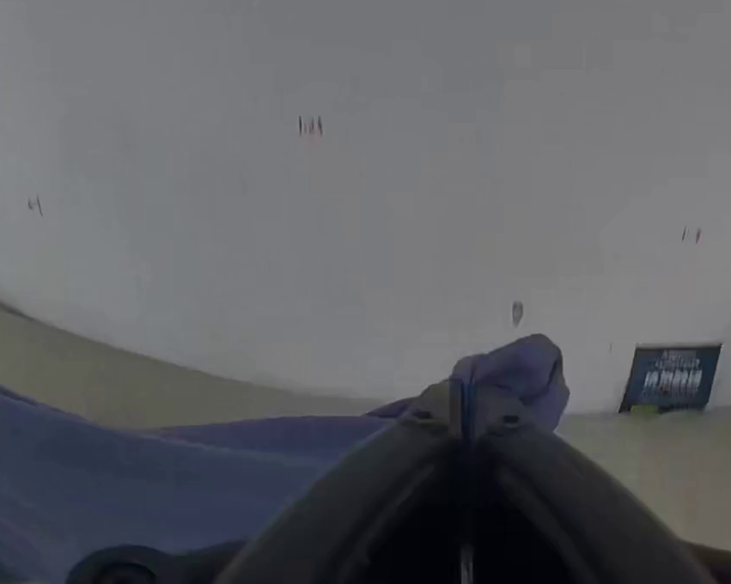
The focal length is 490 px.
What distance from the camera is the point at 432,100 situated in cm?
63.4

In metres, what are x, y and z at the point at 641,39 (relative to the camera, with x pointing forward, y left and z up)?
(0.526, -0.372, 0.337)

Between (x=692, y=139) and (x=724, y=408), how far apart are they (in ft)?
1.751

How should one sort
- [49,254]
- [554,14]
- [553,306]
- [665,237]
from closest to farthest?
[554,14], [665,237], [553,306], [49,254]

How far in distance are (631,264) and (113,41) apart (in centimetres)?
93.3

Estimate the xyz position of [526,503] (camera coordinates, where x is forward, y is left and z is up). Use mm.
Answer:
(75, -24, -36)

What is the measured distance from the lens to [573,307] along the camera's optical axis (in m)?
0.741

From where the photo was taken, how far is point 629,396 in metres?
0.797

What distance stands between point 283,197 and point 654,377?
0.711m

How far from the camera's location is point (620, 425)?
76.2 centimetres

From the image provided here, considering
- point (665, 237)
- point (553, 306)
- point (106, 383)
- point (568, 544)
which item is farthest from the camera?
point (106, 383)

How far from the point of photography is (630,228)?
659 millimetres

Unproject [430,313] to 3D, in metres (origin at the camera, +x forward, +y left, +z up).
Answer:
(0.792, -0.104, -0.035)

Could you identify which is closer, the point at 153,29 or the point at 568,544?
the point at 568,544

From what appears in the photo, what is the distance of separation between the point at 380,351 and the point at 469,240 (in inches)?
10.09

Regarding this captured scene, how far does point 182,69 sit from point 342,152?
0.968 feet

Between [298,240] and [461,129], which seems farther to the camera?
[298,240]

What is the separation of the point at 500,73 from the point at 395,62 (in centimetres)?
14.8

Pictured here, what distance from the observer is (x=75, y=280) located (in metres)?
0.947

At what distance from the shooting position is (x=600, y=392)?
0.811m

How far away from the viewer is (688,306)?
2.297ft

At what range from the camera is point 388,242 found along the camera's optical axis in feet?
2.457

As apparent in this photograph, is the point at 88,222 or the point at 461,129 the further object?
the point at 88,222
